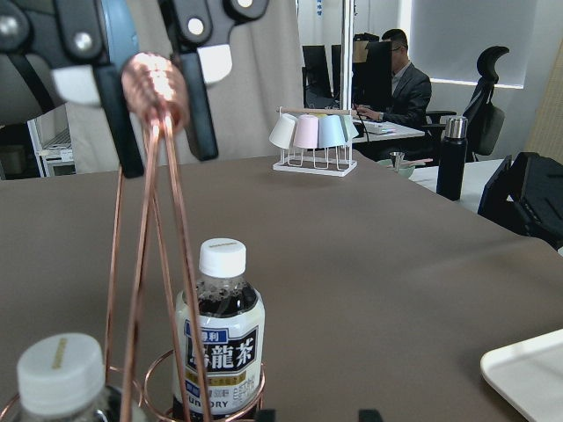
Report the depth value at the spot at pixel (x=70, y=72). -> 12.3 centimetres
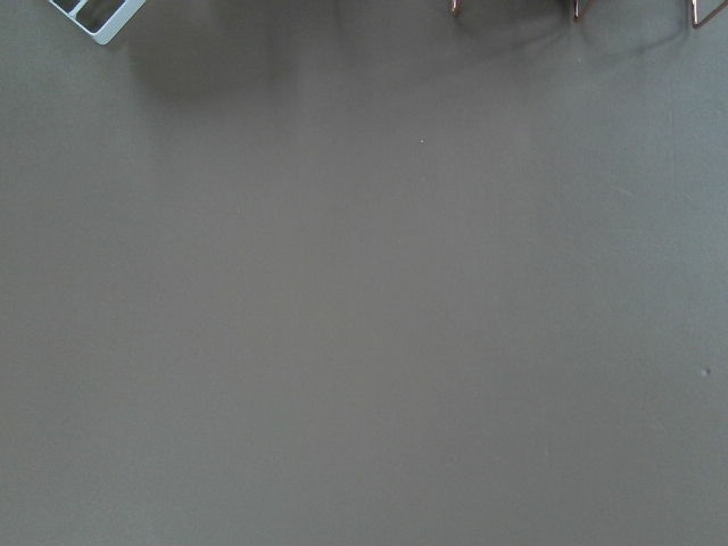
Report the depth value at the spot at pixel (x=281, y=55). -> 38.6 centimetres
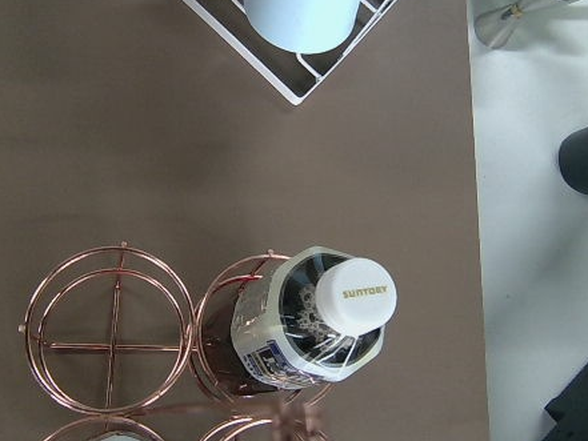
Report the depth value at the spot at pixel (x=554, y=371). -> 61.5 centimetres
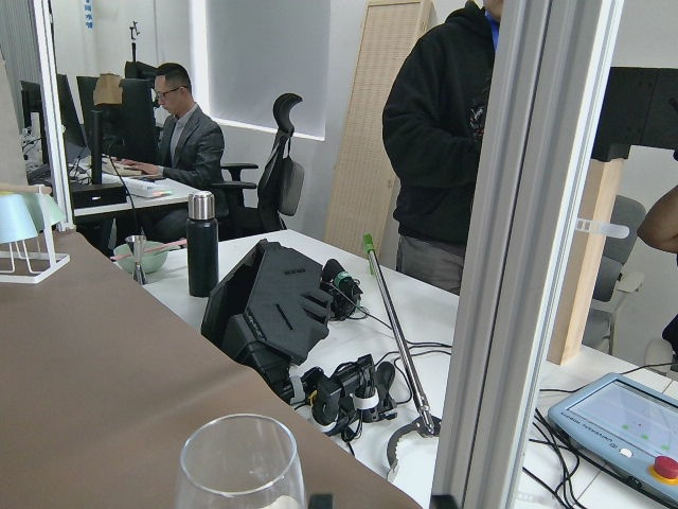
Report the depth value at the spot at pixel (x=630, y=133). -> 78.6 centimetres
